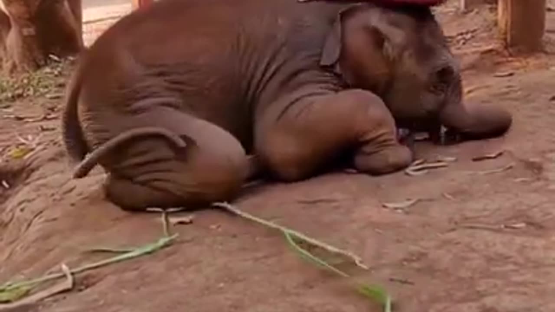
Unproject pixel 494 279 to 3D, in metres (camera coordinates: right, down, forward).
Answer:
(0.35, 0.20, 1.89)

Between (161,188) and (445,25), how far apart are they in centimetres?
245

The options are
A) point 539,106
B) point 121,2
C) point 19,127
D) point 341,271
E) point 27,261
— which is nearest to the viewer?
point 341,271

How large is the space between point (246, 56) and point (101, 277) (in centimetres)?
73

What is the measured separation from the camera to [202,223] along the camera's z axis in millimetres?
2367

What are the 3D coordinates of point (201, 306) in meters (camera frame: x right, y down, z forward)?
(-0.12, 0.25, 1.90)

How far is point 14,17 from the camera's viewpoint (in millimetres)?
4684

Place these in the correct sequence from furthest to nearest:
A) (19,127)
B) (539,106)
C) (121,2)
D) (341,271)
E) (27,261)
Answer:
(121,2) → (19,127) → (539,106) → (27,261) → (341,271)

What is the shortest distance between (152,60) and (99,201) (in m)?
0.35

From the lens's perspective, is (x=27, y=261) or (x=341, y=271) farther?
(x=27, y=261)

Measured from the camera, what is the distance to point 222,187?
2.46 m

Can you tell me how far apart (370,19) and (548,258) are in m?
0.89

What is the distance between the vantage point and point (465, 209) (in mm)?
2254

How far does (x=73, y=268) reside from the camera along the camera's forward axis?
7.20ft

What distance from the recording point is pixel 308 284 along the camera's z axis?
1958mm

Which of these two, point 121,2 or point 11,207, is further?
point 121,2

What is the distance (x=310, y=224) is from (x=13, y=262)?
2.17 feet

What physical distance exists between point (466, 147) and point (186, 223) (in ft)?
2.51

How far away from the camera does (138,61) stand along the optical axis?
102 inches

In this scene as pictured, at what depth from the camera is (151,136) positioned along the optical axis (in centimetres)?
250

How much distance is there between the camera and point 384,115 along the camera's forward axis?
2.60 metres

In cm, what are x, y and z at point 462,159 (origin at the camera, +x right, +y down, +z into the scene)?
(42, 1, 266)

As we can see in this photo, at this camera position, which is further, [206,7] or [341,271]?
[206,7]
